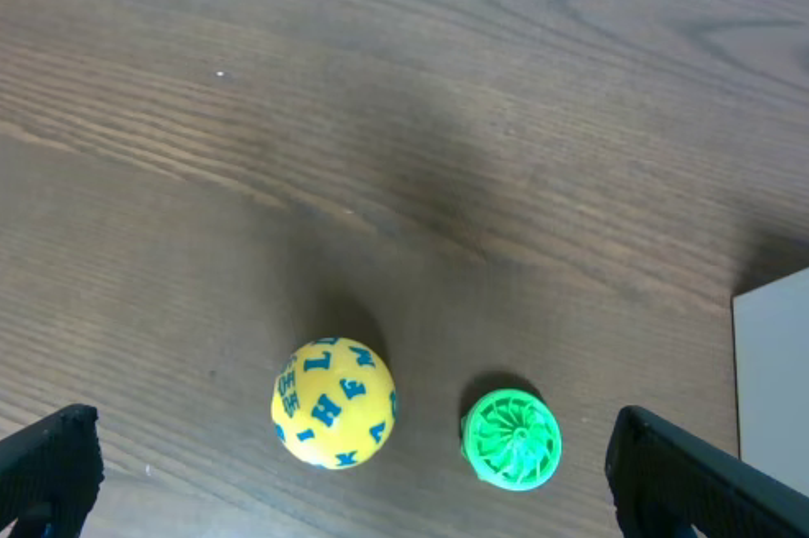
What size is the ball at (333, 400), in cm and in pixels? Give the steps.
Physical size ≈ 6.2 cm
Opposite edges: (333, 338), (333, 468)
Size in the image = 468 − 338 = 130 px
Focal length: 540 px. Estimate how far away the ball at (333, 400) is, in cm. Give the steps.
Depth = focal length × physical size ÷ size in the image = 540 × 6.2 ÷ 130 = 25.8 cm
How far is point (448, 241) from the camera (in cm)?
35.4
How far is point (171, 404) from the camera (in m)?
0.310
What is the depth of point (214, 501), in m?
0.292
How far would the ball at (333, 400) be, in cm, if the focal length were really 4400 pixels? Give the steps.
Depth = focal length × physical size ÷ size in the image = 4400 × 6.2 ÷ 130 = 209.8 cm
